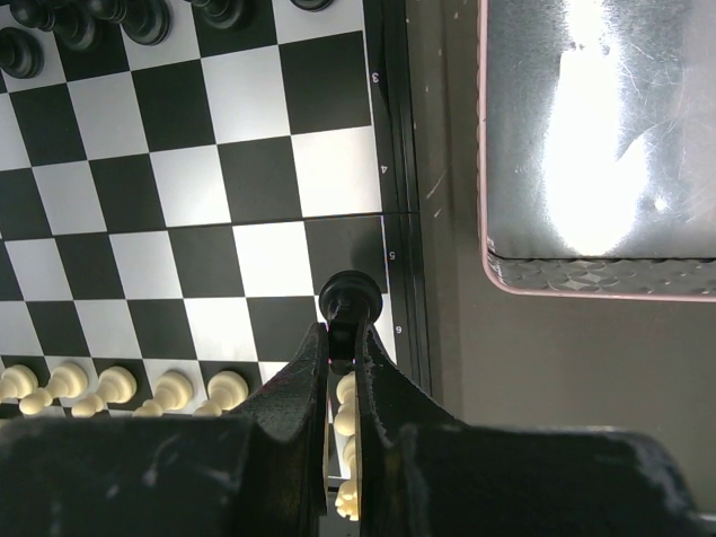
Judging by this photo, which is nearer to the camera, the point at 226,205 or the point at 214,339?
the point at 226,205

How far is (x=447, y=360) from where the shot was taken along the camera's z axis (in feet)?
0.73

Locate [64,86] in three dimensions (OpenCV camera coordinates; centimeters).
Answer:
(-13.7, -8.5, 20.4)

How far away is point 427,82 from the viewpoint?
18.7cm

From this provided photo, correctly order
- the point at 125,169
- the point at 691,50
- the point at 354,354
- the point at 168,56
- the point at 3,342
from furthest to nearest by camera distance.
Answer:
the point at 3,342
the point at 125,169
the point at 168,56
the point at 691,50
the point at 354,354

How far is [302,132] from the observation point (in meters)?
0.18

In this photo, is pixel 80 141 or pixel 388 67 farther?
pixel 80 141

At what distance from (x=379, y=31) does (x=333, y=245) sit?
0.09m

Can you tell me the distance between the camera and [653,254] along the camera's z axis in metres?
0.18

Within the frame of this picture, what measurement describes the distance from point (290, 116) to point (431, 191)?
0.07 m

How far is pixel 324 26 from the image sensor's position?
171 millimetres

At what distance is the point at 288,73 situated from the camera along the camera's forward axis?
0.18 meters

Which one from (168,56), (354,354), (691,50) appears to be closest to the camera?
(354,354)

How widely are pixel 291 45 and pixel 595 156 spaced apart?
131 mm

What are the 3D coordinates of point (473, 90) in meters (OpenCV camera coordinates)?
(0.048, -0.074, 0.185)

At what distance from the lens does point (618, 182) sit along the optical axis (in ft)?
0.59

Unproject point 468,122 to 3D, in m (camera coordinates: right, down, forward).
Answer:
(0.047, -0.062, 0.189)

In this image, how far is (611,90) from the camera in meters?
0.17

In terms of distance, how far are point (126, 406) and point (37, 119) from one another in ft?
0.53

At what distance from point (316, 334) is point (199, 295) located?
11.7cm

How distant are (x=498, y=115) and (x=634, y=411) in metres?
0.15

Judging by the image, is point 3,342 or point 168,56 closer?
point 168,56

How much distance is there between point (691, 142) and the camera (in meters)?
0.17
